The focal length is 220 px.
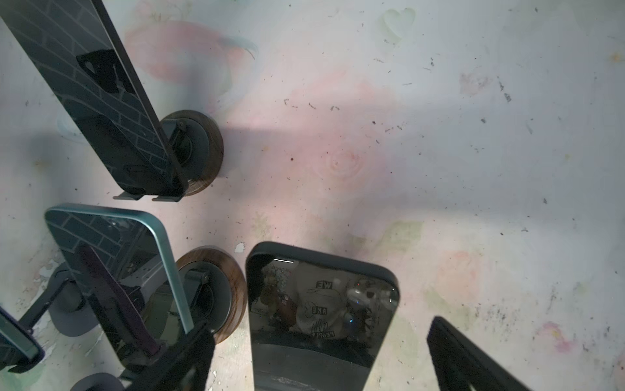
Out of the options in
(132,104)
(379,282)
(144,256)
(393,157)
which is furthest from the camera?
(393,157)

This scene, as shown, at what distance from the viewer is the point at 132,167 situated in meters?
0.197

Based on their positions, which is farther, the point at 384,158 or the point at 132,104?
the point at 384,158

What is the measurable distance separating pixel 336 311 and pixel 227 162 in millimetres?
206

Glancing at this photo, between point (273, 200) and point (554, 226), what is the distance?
0.898 feet

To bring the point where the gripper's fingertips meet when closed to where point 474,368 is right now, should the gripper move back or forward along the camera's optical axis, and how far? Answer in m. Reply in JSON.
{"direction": "back", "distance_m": 0.028}

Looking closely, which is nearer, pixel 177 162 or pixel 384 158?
pixel 177 162

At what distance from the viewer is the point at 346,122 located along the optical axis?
23.9 cm

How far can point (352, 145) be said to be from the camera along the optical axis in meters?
0.235

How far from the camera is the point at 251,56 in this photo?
260 mm

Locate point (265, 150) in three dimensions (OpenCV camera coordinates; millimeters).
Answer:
(-58, -56, 247)

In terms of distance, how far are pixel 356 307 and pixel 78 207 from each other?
0.158 meters

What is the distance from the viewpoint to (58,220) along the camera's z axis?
123mm

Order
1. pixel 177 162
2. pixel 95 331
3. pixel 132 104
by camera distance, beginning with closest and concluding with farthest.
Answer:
pixel 132 104 < pixel 177 162 < pixel 95 331

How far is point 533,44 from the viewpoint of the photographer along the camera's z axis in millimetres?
225

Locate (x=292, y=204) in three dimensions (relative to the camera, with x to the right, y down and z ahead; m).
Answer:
(-0.027, 0.001, 0.237)

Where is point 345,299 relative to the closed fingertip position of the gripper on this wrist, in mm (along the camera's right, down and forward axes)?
(14, -11, 4)

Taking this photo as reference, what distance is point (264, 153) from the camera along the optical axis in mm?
246

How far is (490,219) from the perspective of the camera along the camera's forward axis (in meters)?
0.213

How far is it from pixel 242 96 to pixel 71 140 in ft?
0.754

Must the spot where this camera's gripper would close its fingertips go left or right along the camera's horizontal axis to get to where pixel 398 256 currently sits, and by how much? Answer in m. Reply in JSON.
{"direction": "right", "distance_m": 0.081}

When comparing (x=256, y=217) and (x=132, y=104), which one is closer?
(x=132, y=104)

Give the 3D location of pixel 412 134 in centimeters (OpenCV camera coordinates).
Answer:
(9.9, -6.7, 22.9)

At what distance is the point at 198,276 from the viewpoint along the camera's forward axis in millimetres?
218

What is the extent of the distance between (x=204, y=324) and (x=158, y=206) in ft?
0.720

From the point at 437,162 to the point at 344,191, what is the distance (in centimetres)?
9.7

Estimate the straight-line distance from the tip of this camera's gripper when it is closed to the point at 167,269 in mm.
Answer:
97
